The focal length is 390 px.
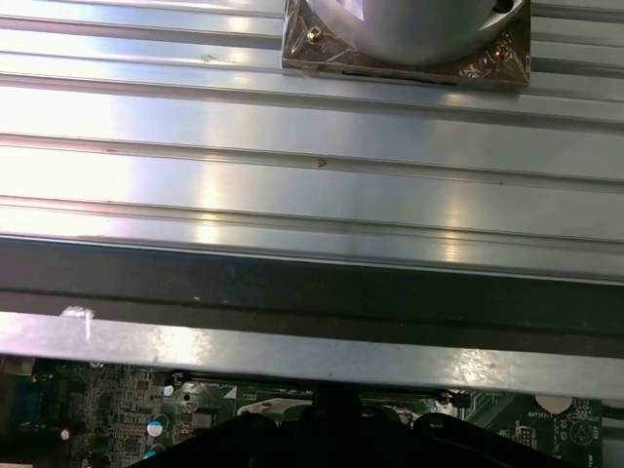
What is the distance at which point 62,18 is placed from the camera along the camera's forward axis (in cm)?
25.5

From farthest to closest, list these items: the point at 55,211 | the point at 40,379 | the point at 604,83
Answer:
the point at 604,83 → the point at 55,211 → the point at 40,379

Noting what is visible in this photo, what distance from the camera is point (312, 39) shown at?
9.70 inches

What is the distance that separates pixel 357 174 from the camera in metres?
0.249

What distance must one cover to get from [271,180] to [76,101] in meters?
0.137

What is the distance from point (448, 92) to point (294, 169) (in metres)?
0.114

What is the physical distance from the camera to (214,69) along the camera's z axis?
0.253m

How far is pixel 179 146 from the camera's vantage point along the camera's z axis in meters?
0.247

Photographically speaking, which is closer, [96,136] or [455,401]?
[455,401]

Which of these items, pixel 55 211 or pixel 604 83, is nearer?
pixel 55 211

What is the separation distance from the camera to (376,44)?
23.8 cm

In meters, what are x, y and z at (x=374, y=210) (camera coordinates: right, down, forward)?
(0.041, -0.018, 0.245)

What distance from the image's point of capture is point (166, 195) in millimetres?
241

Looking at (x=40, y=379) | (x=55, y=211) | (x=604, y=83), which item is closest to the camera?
(x=40, y=379)

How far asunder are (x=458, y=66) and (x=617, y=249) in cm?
15.3

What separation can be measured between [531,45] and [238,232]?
0.235 m

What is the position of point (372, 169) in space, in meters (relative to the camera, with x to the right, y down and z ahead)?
(0.041, -0.045, 0.250)

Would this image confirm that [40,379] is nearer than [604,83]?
Yes

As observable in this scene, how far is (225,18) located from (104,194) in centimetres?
14.2

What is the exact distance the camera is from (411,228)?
24.3cm

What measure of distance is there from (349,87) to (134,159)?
0.479 ft

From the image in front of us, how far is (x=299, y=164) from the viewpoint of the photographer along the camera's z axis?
0.250 metres

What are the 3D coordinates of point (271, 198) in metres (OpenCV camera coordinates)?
(-0.024, -0.025, 0.244)
